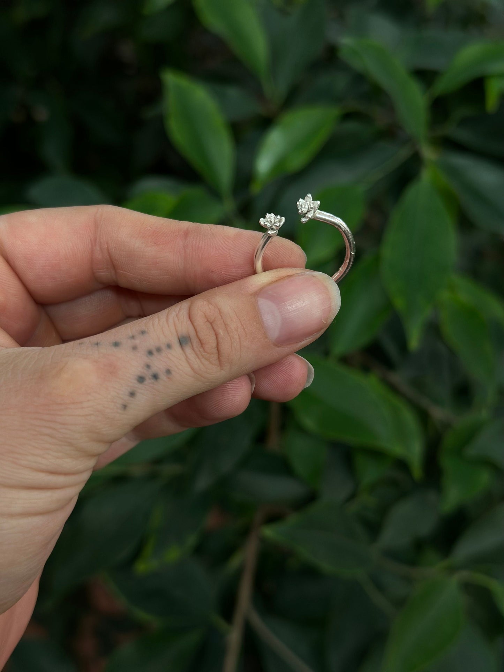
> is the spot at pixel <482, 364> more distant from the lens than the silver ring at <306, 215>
Yep.
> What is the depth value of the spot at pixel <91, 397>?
0.167m.
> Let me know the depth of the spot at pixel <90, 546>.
0.243m.
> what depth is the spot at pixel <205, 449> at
0.242m.
